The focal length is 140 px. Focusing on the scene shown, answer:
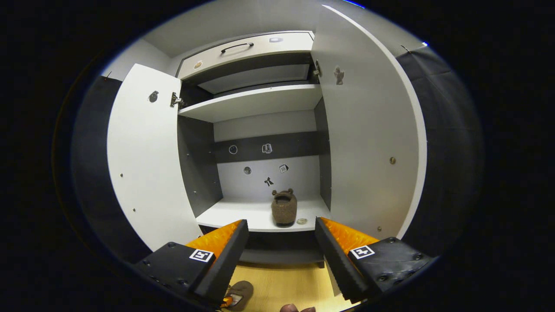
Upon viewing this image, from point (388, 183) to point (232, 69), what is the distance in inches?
21.34

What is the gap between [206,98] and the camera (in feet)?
1.746

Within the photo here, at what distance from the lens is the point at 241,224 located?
127 millimetres

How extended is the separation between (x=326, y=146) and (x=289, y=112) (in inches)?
11.53

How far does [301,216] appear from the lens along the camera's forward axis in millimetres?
444

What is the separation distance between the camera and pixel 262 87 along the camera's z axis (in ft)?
1.880

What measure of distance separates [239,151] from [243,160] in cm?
5.0

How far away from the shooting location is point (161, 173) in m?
0.283

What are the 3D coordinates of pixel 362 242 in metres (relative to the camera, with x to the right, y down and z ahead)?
(0.064, 0.071, 0.072)

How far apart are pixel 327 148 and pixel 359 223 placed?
0.293 m

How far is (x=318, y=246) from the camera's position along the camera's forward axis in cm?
44.8

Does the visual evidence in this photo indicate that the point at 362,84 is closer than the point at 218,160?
Yes

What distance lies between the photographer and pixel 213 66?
31.9 cm

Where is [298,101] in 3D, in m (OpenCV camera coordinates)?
(0.073, -0.235, 0.450)

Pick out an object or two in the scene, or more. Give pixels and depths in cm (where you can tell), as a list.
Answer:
- drawer (247, 47)
- cabinet shelf (243, 216): 46.2 cm

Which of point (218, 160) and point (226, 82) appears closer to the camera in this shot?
point (226, 82)

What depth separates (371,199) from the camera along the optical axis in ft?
0.495

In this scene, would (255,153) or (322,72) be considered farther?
(255,153)
